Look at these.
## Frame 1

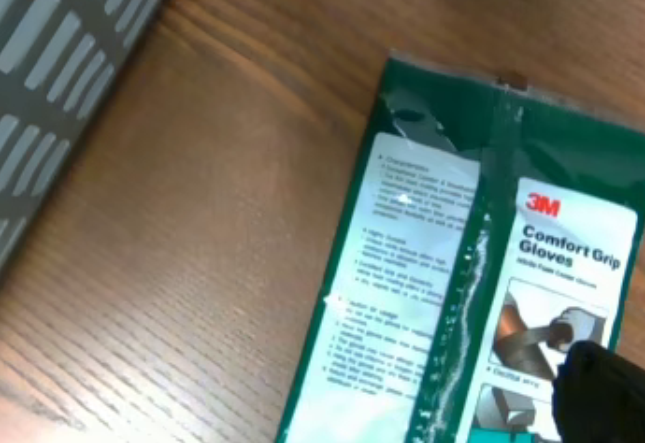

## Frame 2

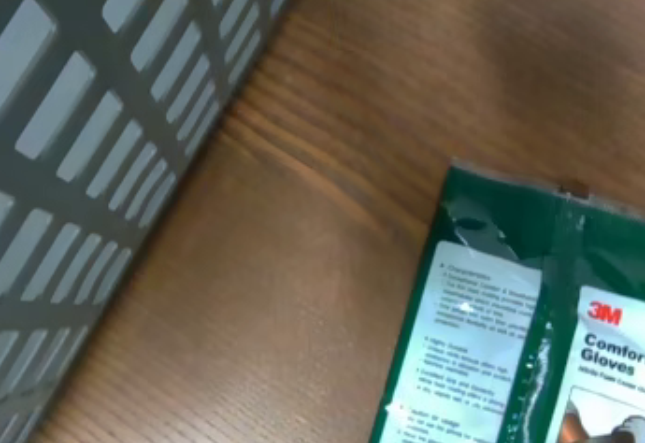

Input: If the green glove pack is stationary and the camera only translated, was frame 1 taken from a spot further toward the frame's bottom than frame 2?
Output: yes
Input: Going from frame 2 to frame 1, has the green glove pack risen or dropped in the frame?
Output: risen
